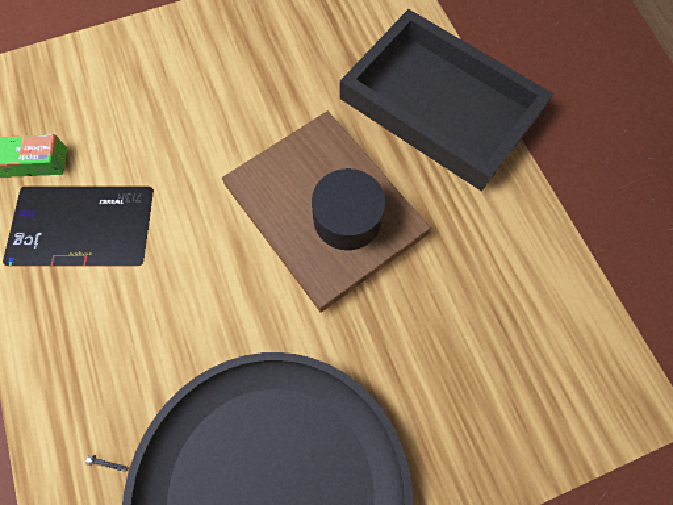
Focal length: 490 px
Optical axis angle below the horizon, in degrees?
About 70°.

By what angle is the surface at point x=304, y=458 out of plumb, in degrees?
About 90°.

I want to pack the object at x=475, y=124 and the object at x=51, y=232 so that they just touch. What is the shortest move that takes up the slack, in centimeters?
About 14cm.

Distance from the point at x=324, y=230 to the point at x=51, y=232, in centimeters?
About 17cm.

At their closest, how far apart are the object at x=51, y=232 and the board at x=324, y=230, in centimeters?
About 5cm.

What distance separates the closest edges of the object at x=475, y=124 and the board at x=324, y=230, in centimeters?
About 2cm.

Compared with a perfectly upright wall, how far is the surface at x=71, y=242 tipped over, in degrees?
About 90°.

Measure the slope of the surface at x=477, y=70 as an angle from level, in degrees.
About 88°.

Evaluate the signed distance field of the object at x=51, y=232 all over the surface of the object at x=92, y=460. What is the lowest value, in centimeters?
About 11cm.

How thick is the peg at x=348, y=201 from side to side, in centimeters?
About 4cm.

